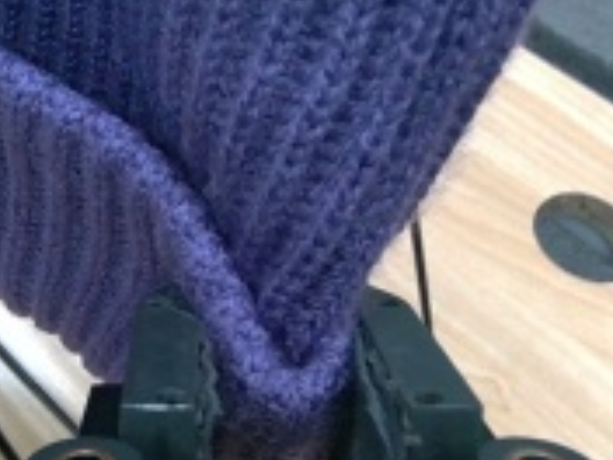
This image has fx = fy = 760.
Please tell me the depth of the spot at (604,235) as seen from the camera. [mm]
362

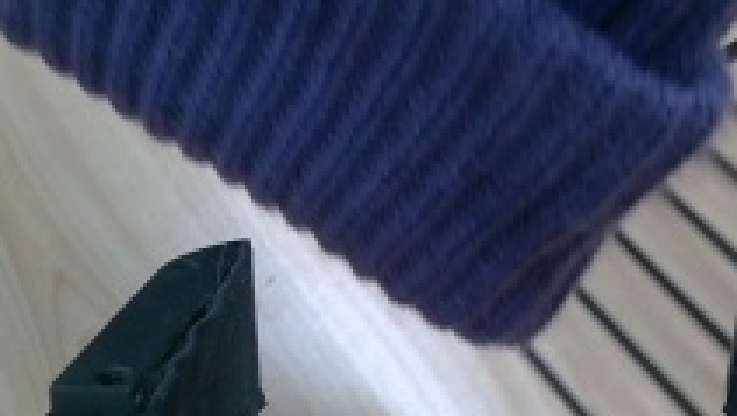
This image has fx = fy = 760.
Please tell me the depth of the spot at (679,305) as seen from the camera. [mm]
278

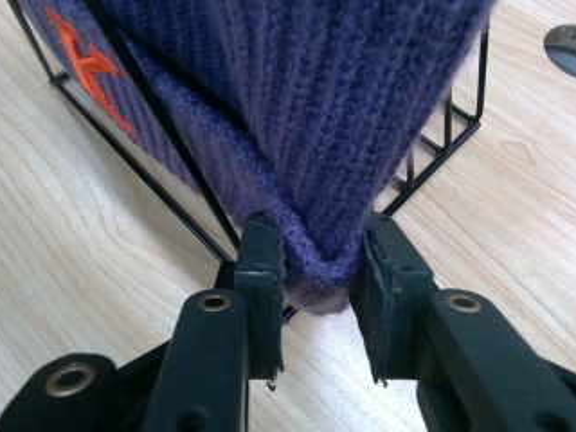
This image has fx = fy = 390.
Please tell me the depth of the spot at (407,360) as seen from the camera. [mm]
73

